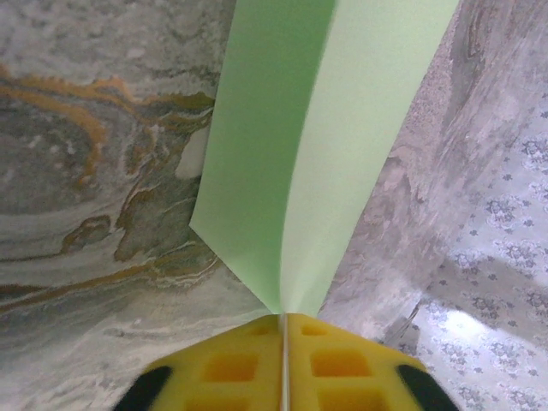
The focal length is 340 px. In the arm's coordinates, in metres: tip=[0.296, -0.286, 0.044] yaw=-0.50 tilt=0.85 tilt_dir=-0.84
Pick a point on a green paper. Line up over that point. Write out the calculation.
Green paper: pixel (322, 74)
Where the gripper would land: (216, 274)
Offset right in the image ≈ 0.017 m
Offset up in the image ≈ 0.064 m
Image right, in the arm's axes = (cos(yaw), sin(yaw)) = (cos(-0.50), sin(-0.50)) = (0.878, -0.479)
Image up, in the arm's axes = (-sin(yaw), cos(yaw)) = (0.479, 0.878)
Move = offset right · image right + offset up · image up = 0.017 · (0.878, -0.479) + 0.064 · (0.479, 0.878) = (0.046, 0.048) m
Goal = tip + move = (0.296, -0.286) + (0.046, 0.048) = (0.342, -0.238) m
Distance to move = √(0.046² + 0.048²) = 0.066 m
Lined up before the move (within 0.02 m)? 0.066 ≥ 0.02, so no
